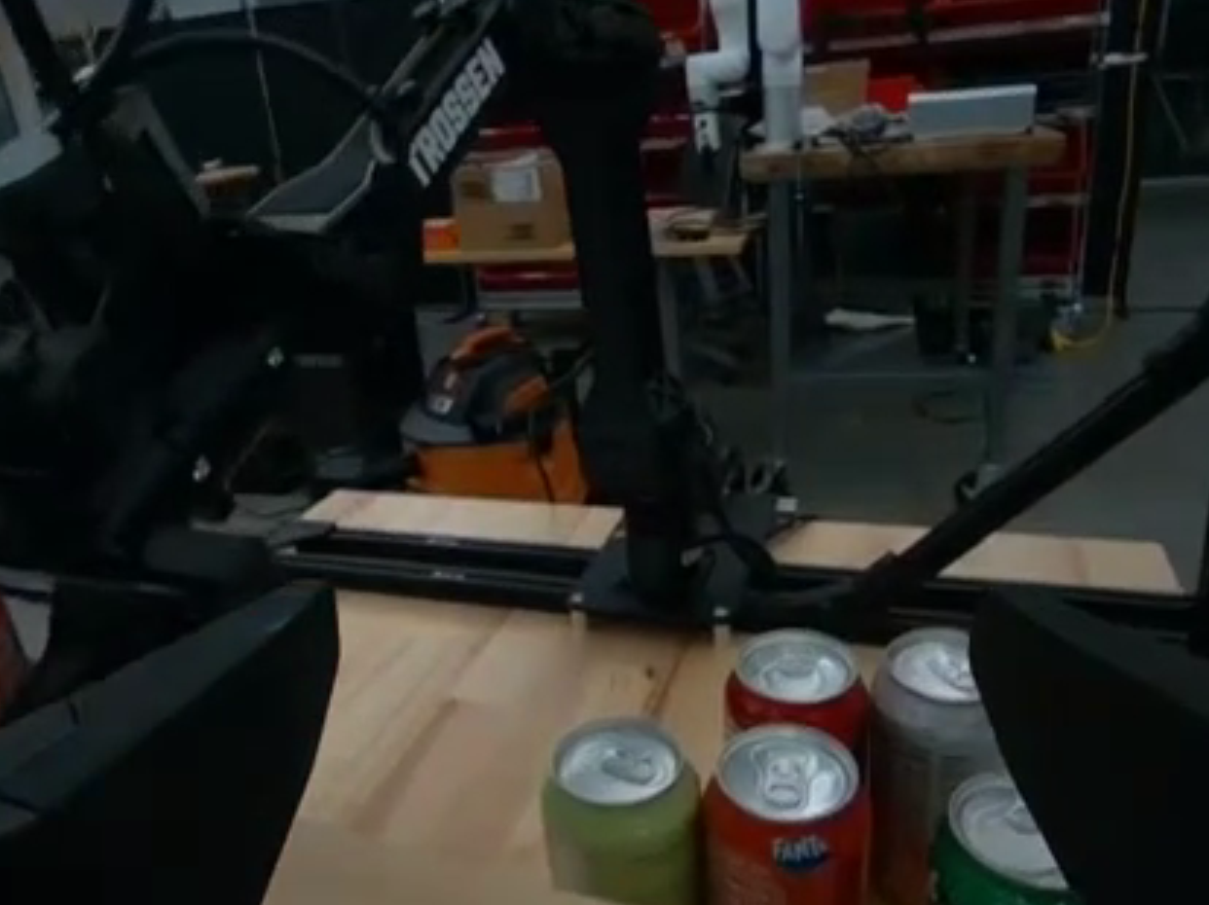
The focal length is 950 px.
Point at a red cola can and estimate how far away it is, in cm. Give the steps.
Pixel: (795, 687)
Opposite edges: (730, 675), (868, 700)
Apparent size = sqrt((868 - 730)^2 + (700 - 675)^2) = 140 px
Real size: about 6.0 cm
Distance from the camera = focal length * real size / apparent size = 950 * 6.0 / 140 = 40.7 cm
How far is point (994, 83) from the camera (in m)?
3.479
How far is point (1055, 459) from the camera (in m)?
0.563
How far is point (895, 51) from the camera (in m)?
3.499
